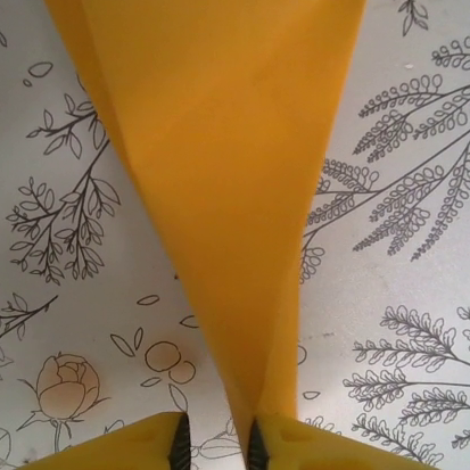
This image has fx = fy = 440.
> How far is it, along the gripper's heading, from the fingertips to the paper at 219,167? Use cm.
2.9 centimeters
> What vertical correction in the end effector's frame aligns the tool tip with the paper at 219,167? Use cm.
up: 4.9 centimeters
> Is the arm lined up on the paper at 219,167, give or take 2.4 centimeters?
no
